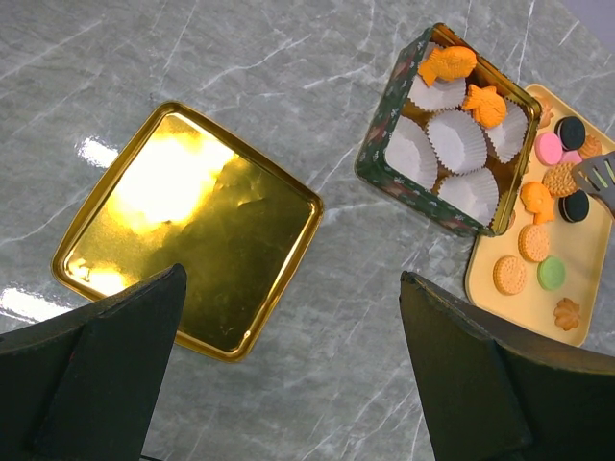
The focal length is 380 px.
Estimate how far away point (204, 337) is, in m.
0.331
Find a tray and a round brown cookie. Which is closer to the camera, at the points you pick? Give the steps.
Tray: at (188, 196), depth ≈ 33.1 cm
Round brown cookie: at (532, 235), depth ≈ 47.0 cm
Comparison: 33.1 < 47.0
Answer: tray
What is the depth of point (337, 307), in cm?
38.1
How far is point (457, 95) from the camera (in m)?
0.415
